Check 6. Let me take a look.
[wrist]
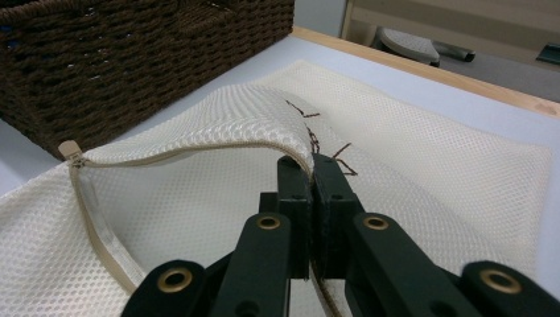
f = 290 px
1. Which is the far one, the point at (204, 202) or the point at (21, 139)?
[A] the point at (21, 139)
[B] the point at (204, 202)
A
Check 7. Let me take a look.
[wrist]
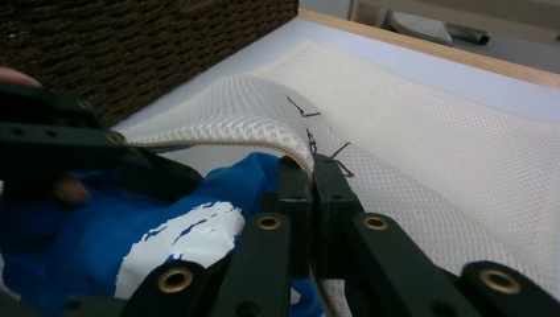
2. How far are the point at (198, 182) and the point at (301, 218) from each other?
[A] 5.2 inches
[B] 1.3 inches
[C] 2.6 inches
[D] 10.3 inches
C
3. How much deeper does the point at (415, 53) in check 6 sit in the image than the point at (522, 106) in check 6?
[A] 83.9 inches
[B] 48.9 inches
B
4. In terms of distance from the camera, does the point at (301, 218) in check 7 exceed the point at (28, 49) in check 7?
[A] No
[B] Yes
A
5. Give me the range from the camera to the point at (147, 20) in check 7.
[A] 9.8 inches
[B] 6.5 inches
A
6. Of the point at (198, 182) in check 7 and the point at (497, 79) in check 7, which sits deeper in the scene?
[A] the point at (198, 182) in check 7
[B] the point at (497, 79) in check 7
B
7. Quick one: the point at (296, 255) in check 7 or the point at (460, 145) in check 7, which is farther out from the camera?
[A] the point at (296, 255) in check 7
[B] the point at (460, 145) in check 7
B
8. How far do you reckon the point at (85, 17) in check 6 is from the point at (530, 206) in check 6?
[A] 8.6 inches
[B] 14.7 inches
B
